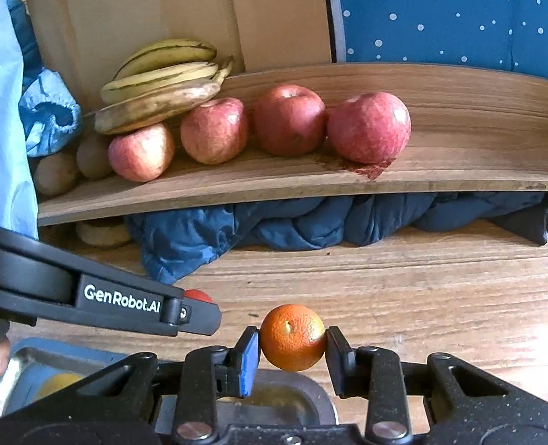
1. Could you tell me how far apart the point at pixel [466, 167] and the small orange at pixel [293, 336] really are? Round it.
That's roughly 22 cm.
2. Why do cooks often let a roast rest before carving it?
Resting helps the meat hold on to its juices when it's cut.
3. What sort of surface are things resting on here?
Things are resting on light brown wooden surfaces, including a raised shelf.
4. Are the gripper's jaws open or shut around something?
Closed on a round fruit
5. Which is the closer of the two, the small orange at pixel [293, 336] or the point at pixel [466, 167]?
Going with the small orange.
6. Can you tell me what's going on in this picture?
A black gripper holds a small orange citrus fruit over a tray, with bananas and round reddish fruit on a wooden shelf behind it and dark blue fabric bunched below the shelf.
